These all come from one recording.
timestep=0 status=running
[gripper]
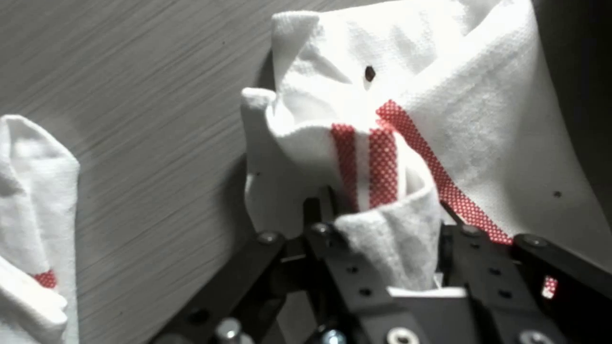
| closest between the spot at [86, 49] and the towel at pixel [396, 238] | The towel at pixel [396, 238]. |
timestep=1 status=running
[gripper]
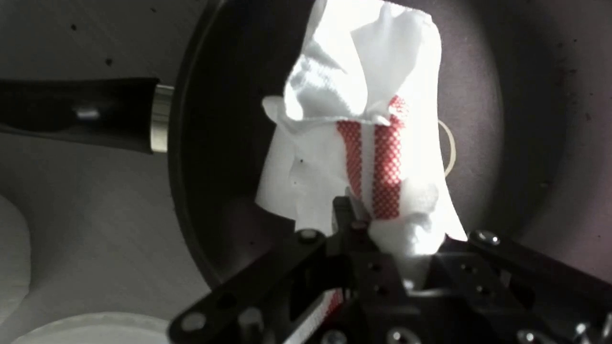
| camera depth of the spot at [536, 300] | 4.2 in. |
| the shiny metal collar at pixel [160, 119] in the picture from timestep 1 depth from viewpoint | 7.5 in. |
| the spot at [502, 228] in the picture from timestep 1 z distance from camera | 10.8 in. |
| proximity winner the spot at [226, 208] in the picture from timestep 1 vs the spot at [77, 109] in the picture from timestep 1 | The spot at [77, 109] in the picture from timestep 1. |
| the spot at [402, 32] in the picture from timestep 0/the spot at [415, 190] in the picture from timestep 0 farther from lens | The spot at [402, 32] in the picture from timestep 0. |
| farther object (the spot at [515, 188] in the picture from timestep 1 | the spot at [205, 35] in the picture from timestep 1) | The spot at [515, 188] in the picture from timestep 1. |
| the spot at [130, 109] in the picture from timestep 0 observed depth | 7.6 in. |
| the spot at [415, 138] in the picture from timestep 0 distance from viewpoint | 6.4 in. |
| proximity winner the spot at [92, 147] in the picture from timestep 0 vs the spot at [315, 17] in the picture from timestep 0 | The spot at [315, 17] in the picture from timestep 0. |
